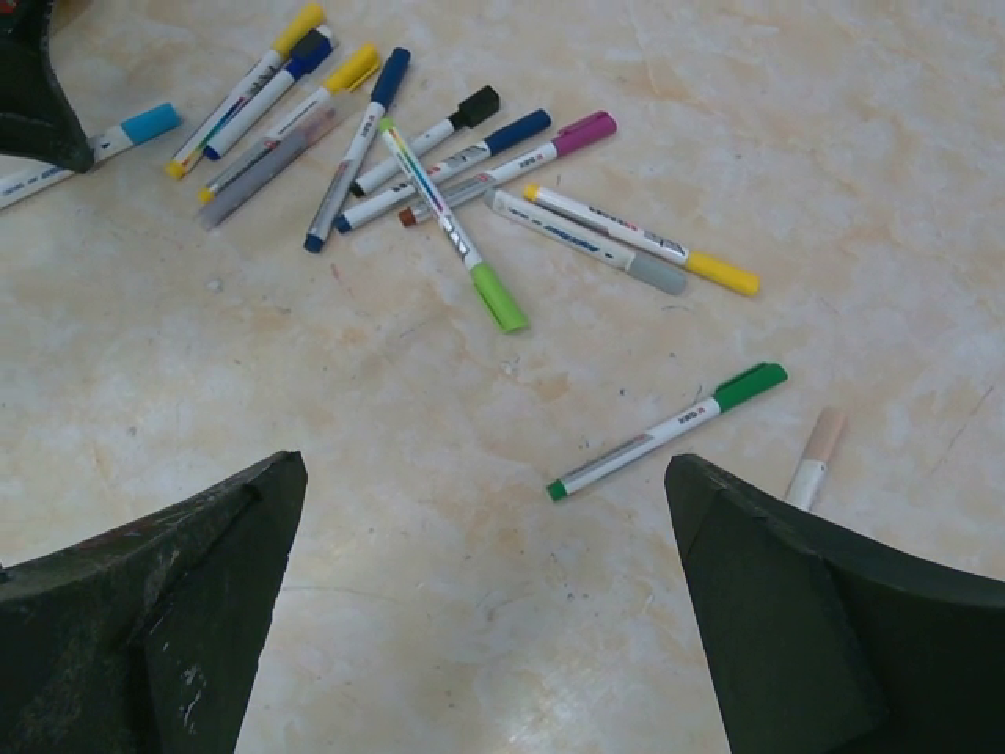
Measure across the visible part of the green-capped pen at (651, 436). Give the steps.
Real size ≈ 14.2 cm
Edge pixels: (547, 492), (782, 366)
Size in pixels = √((782 - 547)² + (492 - 366)²) = 267 px
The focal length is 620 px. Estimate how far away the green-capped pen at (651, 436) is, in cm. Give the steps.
Distance = focal length × real size / size in pixels = 620 × 14.2 / 267 = 33.0 cm
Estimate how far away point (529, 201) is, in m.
0.358
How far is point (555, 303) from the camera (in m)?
0.344
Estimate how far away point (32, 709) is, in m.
0.063
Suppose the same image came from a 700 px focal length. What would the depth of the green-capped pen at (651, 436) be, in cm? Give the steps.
Distance = focal length × real size / size in pixels = 700 × 14.2 / 267 = 37.2 cm
